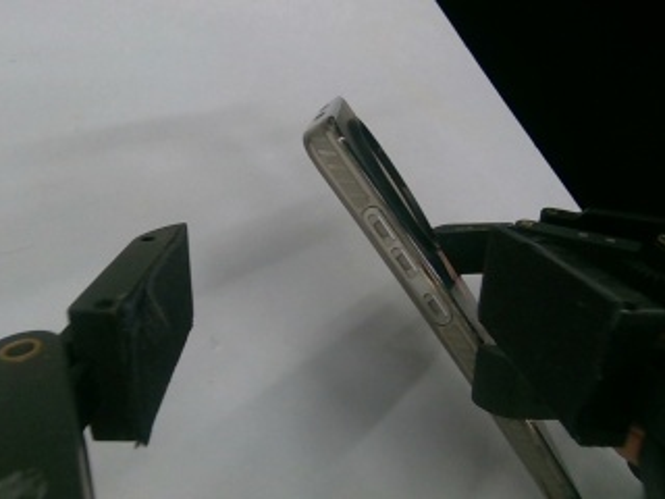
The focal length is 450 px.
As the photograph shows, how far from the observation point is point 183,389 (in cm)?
17.9

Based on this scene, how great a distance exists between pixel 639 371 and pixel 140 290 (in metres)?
0.08

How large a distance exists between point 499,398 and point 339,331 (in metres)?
0.11

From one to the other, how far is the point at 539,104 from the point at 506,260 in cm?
89.3

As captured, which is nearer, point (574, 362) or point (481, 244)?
point (574, 362)

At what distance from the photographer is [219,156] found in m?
0.24

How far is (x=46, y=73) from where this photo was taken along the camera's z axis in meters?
0.20

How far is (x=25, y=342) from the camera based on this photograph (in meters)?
0.06

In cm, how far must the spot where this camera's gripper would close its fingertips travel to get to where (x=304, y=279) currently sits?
12.7

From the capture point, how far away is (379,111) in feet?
1.11

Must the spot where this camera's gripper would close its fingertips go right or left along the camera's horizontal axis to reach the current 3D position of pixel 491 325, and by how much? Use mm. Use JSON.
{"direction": "right", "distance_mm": 37}

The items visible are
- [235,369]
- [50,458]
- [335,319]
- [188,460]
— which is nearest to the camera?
[50,458]

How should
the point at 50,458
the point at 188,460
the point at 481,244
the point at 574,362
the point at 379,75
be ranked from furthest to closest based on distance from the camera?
the point at 379,75
the point at 481,244
the point at 188,460
the point at 574,362
the point at 50,458

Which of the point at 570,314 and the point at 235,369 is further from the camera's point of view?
the point at 235,369

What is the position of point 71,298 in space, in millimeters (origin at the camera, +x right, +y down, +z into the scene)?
(-102, 19, 168)

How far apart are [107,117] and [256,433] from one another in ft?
0.53

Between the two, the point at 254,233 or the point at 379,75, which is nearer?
the point at 254,233

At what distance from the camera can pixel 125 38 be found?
0.761ft

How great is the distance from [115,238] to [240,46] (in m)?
0.16

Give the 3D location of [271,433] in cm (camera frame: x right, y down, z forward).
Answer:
(-2.7, 8.0, 19.4)

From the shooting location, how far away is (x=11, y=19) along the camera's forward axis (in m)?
0.20

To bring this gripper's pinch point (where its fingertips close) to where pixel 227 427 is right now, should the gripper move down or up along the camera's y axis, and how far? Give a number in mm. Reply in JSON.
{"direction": "down", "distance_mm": 72}

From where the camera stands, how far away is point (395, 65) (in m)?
0.38

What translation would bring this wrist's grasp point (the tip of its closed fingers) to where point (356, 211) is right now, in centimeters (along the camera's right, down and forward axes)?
(0.7, -1.3, 1.8)

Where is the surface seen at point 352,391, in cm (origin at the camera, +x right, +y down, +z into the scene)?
(1.0, 7.1, 22.8)

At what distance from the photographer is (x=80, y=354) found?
66mm

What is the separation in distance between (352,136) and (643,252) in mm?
138
